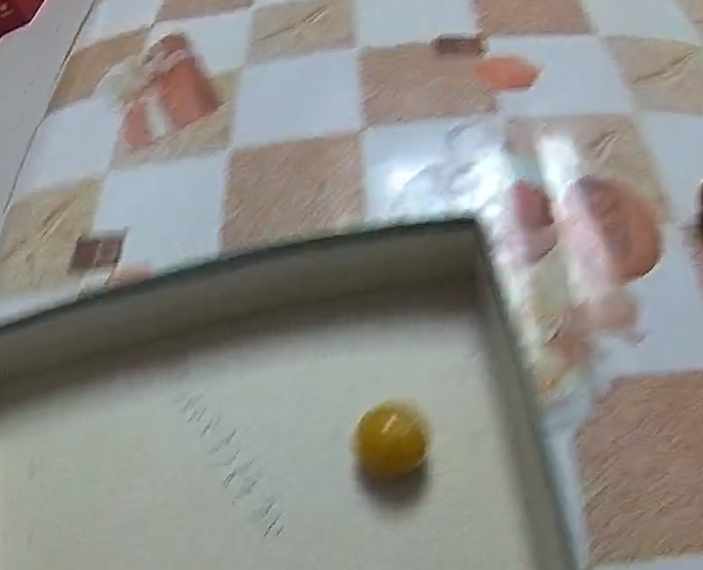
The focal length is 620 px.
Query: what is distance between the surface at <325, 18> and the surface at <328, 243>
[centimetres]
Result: About 19.8 centimetres apart.
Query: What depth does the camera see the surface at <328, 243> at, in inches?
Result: Its depth is about 8.1 inches.
